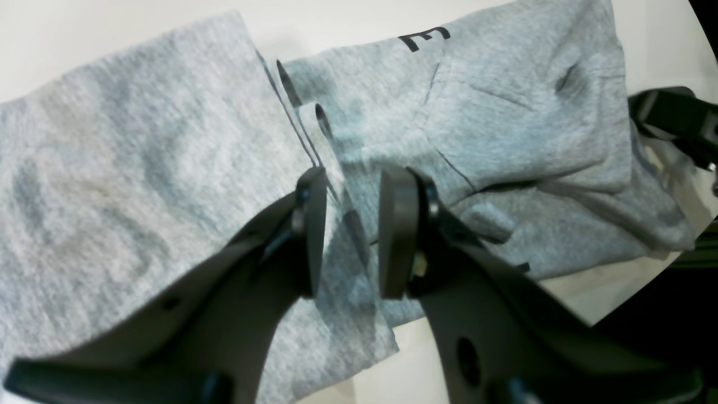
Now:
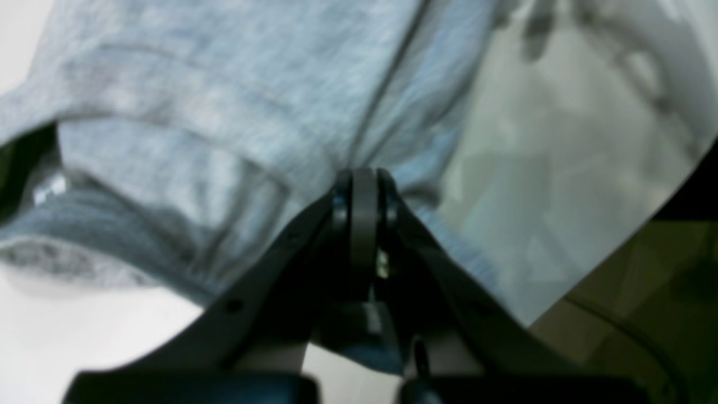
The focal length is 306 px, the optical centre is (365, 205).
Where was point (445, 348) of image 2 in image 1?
on the gripper
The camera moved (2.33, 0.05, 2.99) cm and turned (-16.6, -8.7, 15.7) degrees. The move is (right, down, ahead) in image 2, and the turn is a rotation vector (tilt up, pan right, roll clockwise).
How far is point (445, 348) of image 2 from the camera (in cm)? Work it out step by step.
Same point in image 1: it moves with the camera, so can't triangulate
Estimated depth ≈ 6.4 cm
